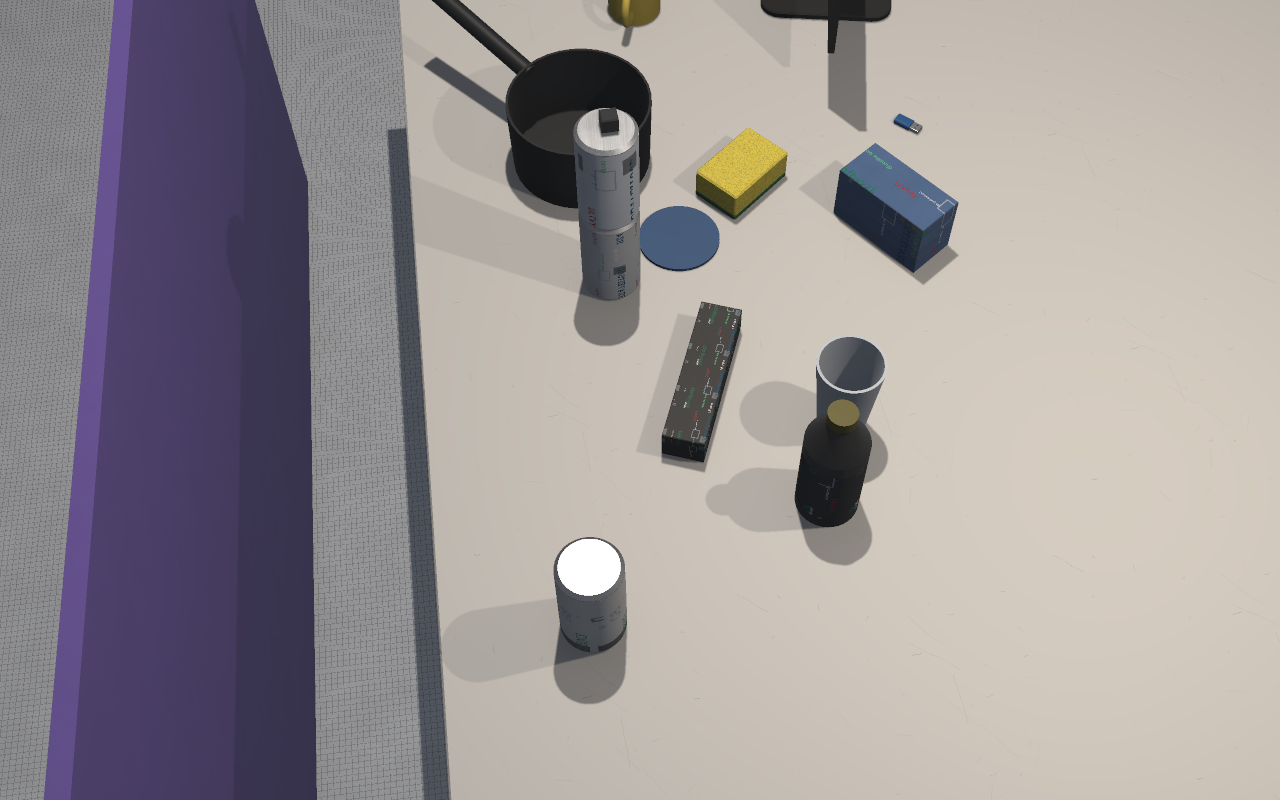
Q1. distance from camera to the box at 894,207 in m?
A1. 1.65

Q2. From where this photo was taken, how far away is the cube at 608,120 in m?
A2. 1.47

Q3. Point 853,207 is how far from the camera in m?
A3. 1.71

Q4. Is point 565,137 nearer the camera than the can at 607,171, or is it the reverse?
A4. can at 607,171

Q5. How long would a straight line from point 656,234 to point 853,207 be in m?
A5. 0.23

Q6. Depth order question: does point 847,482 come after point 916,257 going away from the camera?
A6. No

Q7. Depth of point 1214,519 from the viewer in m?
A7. 1.52

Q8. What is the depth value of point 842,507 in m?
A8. 1.48

